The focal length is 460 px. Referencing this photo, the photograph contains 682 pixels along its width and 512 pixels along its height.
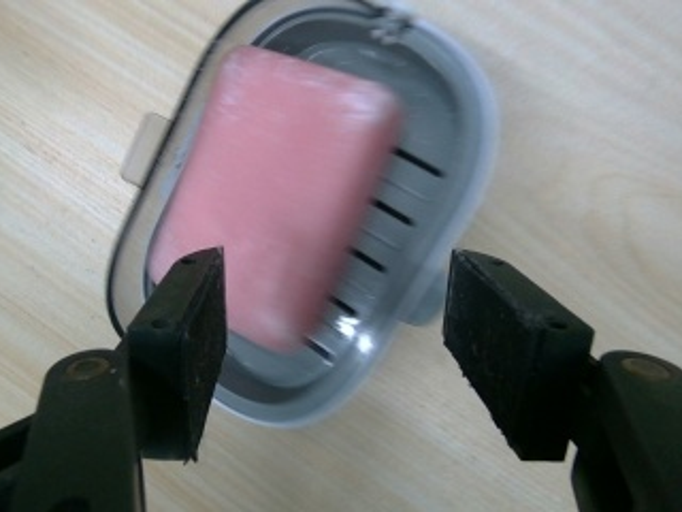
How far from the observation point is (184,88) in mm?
178

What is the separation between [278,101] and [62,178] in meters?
0.11

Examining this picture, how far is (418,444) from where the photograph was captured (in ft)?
0.66

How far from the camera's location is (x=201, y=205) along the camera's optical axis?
15.6 centimetres

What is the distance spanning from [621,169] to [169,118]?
6.79 inches

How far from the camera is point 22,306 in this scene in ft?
0.65

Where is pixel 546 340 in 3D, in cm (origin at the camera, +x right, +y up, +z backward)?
(3.1, -1.3, -7.3)

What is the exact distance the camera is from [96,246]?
0.626 feet

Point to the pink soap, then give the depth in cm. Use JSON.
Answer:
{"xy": [273, 193], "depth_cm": 15.0}

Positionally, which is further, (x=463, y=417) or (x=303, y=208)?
(x=463, y=417)

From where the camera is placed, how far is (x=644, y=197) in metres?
0.18

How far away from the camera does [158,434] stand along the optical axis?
70 millimetres

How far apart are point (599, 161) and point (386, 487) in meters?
0.16

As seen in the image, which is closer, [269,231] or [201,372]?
[201,372]

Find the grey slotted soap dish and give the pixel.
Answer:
(442,161)

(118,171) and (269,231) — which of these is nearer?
(269,231)

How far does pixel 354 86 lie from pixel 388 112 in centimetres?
1.3

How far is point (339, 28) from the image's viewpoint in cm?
15.9

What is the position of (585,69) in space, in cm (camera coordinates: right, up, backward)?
(8.6, 6.7, -17.3)
